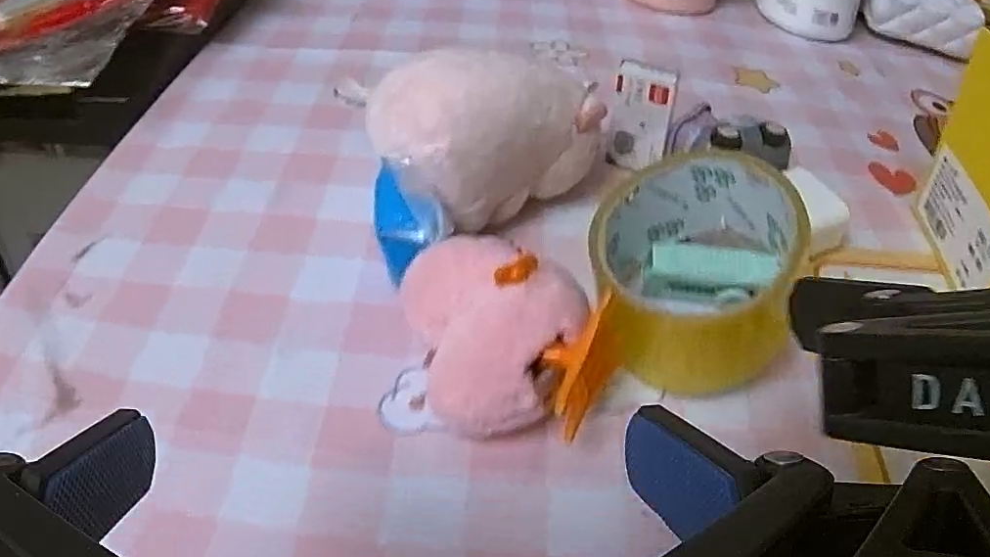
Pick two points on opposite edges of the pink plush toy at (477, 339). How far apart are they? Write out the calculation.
Physical size ≈ 6.3 cm
Opposite edges: (442, 422), (518, 248)
Apparent size = √((518 - 442)² + (422 - 248)²) = 190 px
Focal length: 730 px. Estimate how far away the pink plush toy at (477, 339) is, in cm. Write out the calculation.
Depth = focal length · physical size / apparent size = 730 · 6.3 / 190 = 24.2 cm
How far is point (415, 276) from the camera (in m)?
0.269
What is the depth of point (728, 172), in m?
0.279
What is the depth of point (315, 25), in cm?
52.4
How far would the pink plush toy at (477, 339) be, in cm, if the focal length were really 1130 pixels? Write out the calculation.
Depth = focal length · physical size / apparent size = 1130 · 6.3 / 190 = 37.5 cm
